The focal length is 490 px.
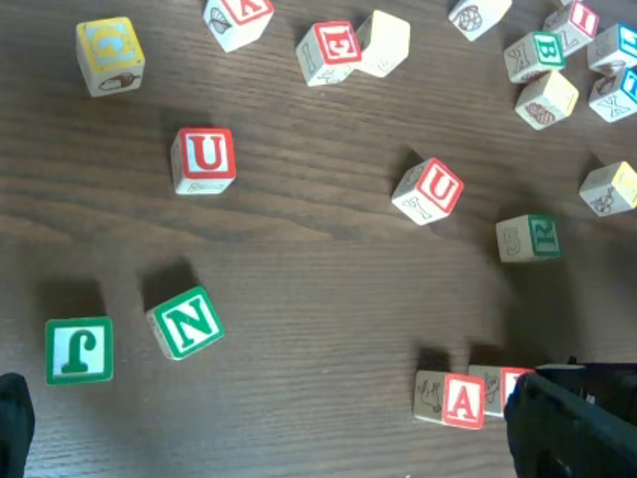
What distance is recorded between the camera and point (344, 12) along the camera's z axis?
0.372m

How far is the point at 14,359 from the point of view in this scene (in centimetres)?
23.5

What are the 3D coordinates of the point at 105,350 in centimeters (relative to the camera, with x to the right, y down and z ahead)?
(-10.3, 5.4, 22.8)

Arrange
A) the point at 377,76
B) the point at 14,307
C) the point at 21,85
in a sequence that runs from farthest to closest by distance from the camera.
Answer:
the point at 377,76 > the point at 21,85 > the point at 14,307

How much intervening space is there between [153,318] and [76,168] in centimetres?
9.9

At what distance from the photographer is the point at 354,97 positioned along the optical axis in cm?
36.0

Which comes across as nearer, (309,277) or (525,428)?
(525,428)

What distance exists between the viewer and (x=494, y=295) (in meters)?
0.378

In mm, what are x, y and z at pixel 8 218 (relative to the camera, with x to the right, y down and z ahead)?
(-166, -11, 246)

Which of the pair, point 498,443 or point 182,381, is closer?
point 182,381

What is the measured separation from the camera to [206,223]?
0.962ft

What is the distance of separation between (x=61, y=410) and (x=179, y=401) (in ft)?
0.200

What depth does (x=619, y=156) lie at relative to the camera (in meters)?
0.475

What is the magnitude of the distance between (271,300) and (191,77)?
15.1 cm

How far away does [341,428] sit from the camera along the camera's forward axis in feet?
1.003

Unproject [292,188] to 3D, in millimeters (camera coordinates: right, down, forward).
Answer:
(-18, -33, 323)

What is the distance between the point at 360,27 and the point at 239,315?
0.718ft

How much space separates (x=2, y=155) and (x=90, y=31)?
0.083 metres

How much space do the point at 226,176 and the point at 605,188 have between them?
0.318 meters

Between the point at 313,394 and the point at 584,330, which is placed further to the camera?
the point at 584,330

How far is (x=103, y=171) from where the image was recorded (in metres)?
0.272

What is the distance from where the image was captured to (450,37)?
0.414 m

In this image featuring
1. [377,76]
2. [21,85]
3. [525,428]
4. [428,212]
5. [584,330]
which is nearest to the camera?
[525,428]
